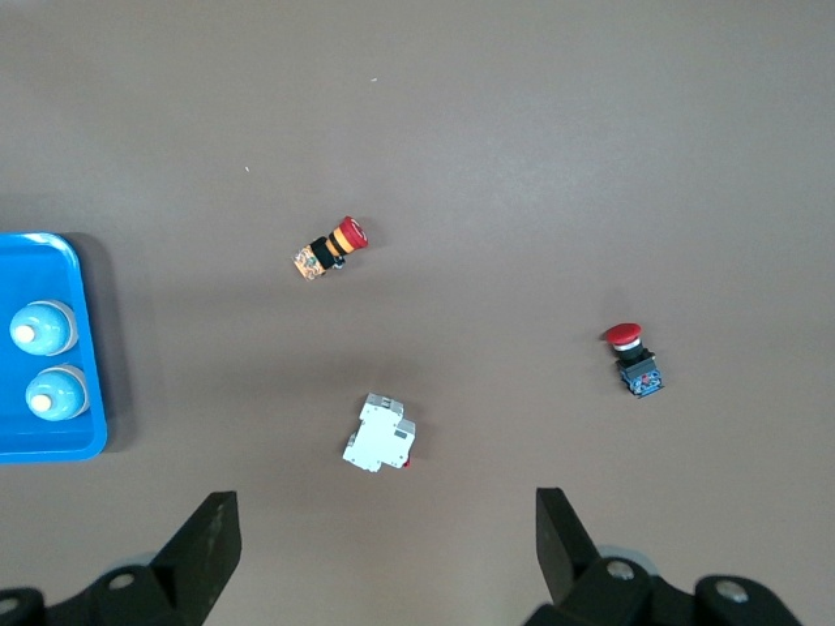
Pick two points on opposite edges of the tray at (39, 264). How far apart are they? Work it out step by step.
True size ≈ 26.4 cm
Edge pixels: (53, 235), (53, 461)
Size in the image = 461 - 235 = 226 px
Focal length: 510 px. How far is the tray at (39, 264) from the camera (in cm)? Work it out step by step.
Depth = focal length × true size / size in the image = 510 × 26.4 / 226 = 59.6 cm
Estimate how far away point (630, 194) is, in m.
0.544
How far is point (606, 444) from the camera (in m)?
0.596
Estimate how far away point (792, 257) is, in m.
0.551
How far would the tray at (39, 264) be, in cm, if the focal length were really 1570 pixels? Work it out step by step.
Depth = focal length × true size / size in the image = 1570 × 26.4 / 226 = 183.4 cm
